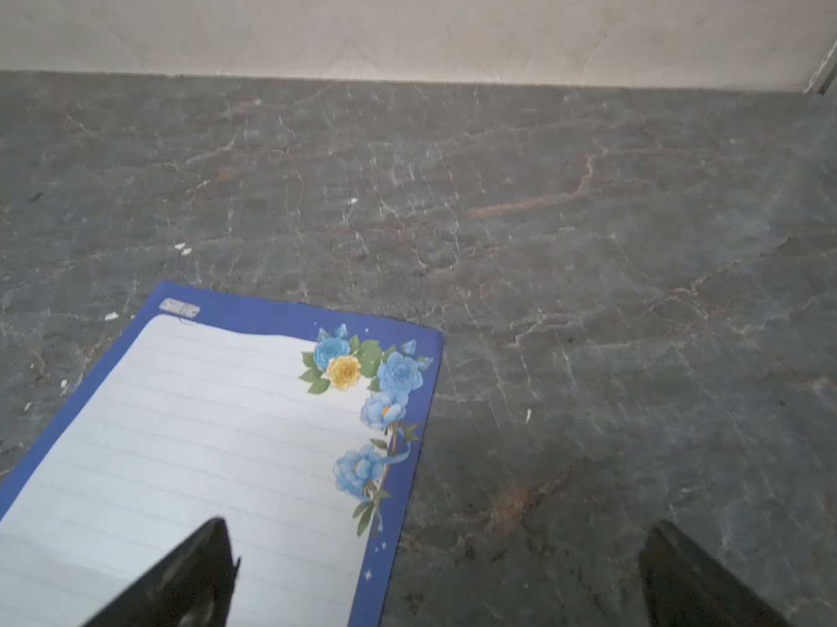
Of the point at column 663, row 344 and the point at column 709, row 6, the point at column 663, row 344 is lower.
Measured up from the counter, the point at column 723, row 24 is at 3.5 centimeters.
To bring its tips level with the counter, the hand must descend 7.6 centimeters.
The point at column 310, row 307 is 0.0 centimeters above the counter.
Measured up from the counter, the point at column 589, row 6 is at 4.7 centimeters.
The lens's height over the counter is 18.2 centimeters.
